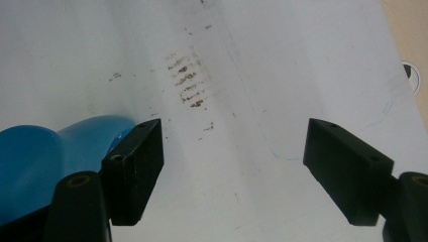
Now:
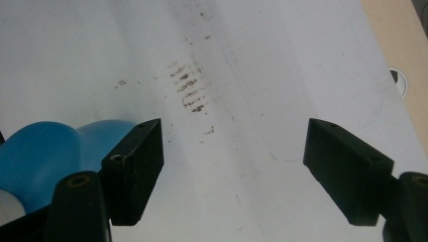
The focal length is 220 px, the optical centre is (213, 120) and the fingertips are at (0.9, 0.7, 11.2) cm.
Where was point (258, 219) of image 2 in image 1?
[258, 218]
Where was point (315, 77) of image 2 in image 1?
[322, 71]
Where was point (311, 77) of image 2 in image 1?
[318, 71]
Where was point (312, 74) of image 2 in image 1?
[319, 68]
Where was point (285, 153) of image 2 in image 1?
[287, 151]
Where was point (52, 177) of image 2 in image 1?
[35, 184]
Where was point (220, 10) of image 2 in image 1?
out of view
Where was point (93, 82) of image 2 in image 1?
[86, 74]
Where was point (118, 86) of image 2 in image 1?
[113, 78]
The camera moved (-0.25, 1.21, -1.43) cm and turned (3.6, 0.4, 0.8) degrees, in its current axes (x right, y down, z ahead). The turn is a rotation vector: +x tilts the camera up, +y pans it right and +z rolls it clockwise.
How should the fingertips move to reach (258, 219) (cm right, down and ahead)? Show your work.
Match in image 1: (258, 218)
Lens distortion: small
With the camera's turn undone = (258, 218) rotated by (-3.6, -0.4, -0.8) degrees = (259, 234)
Parallax in y = 234 - 219 = 15 px
Pixels from centre = 234 - 120 = 114 px
Depth = (focal length * move down - pixels from centre * move ahead) / parallax = (220 * 1.21 - 114 * (-1.43)) / 15 = (266.2 - (-163.02)) / 15 = 429.22 / 15 = 28.6 cm
Right of the camera = (x - centre x) * depth / focal length = (258 - 213) * 28.6 / 220 = 5.8 cm
Down from the camera = (y - centre y) * depth / focal length = (219 - 120) * 28.6 / 220 = 12.9 cm
Offset = (right, down, depth) - fingertips = (5.8, 12.9, 28.6) - (0.9, 0.7, 11.2) = (4.9, 12.2, 17.4) cm
Between the fingers? no
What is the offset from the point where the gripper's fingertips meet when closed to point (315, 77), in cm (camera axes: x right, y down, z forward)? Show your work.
Match in image 1: (322, 71)
Lens distortion: small
With the camera's turn undone = (322, 71) rotated by (-3.6, -0.4, -0.8) degrees = (318, 84)
Parallax in y = 84 - 77 = 7 px, too small to triangulate
Depth by eye ≈ 29.6 cm
Right of the camera = (x - centre x) * depth / focal length = (315 - 213) * 29.6 / 220 = 13.7 cm
Down from the camera = (y - centre y) * depth / focal length = (77 - 120) * 29.6 / 220 = -5.8 cm
Offset = (right, down, depth) - fingertips = (13.7, -5.8, 29.6) - (0.9, 0.7, 11.2) = (12.8, -6.5, 18.4) cm
Between the fingers? no
